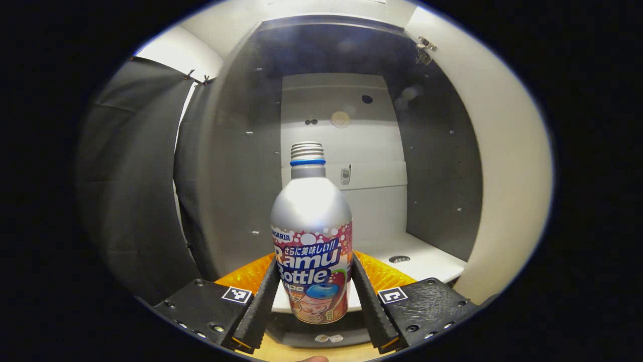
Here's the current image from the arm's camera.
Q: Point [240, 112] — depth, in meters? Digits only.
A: 0.19
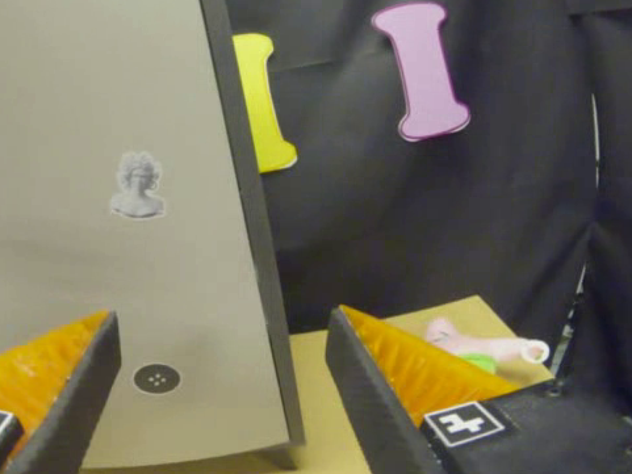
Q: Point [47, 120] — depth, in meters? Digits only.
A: 0.17
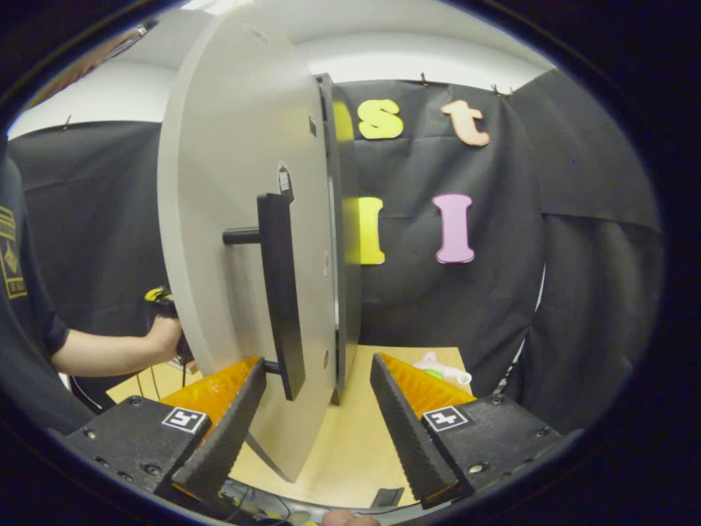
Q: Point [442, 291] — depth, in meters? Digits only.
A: 0.76
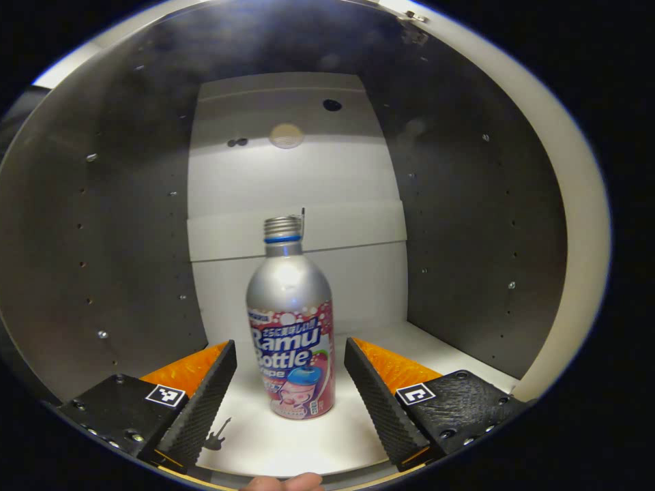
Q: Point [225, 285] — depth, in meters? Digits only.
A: 0.29
